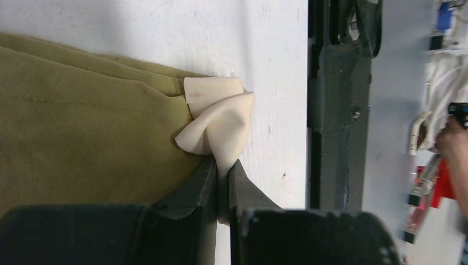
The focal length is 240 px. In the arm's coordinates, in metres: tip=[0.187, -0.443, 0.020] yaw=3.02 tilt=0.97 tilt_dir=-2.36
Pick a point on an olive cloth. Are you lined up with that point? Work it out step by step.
Olive cloth: pixel (95, 111)
Where the gripper would land, going straight down: (215, 159)
Offset right in the image ~ -0.070 m
Offset up in the image ~ 0.035 m
Image right, in the arm's axes = (cos(yaw), sin(yaw)) = (cos(3.02), sin(3.02)) = (-0.993, 0.121)
Image up, in the arm's axes = (-sin(yaw), cos(yaw)) = (-0.121, -0.993)
Move = offset right * image right + offset up * image up = -0.070 * (-0.993, 0.121) + 0.035 * (-0.121, -0.993) = (0.065, -0.043) m
Target = tip + move = (0.187, -0.443) + (0.065, -0.043) = (0.252, -0.486) m
Length of the move = sqrt(0.065**2 + (-0.043)**2) = 0.078 m
Lined up (within 0.02 m)? 0.078 >= 0.02, so no
